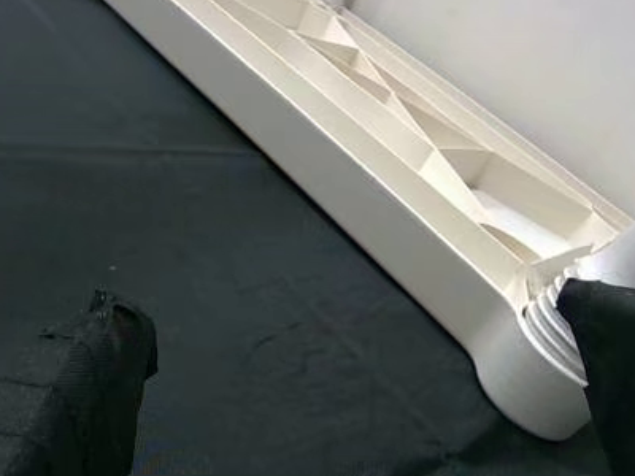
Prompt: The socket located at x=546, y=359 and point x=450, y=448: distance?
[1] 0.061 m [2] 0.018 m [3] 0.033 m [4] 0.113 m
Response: 1

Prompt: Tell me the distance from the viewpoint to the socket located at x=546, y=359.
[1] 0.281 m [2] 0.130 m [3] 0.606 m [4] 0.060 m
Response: 1

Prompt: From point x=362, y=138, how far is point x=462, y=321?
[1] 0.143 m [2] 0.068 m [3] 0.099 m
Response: 1

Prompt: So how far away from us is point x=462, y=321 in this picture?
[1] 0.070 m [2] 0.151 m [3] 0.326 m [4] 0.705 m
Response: 3

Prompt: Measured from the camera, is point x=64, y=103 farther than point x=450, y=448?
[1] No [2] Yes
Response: 2

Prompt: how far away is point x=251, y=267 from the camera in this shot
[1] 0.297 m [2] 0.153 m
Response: 1

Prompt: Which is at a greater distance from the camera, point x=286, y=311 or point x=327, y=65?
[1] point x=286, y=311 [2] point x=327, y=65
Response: 2

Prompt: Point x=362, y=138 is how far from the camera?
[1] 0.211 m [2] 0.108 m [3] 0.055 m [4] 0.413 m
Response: 4

